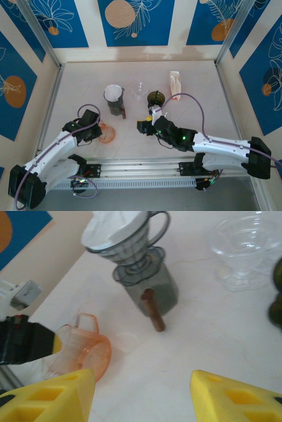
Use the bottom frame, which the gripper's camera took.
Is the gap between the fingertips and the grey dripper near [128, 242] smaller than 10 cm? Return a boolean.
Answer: false
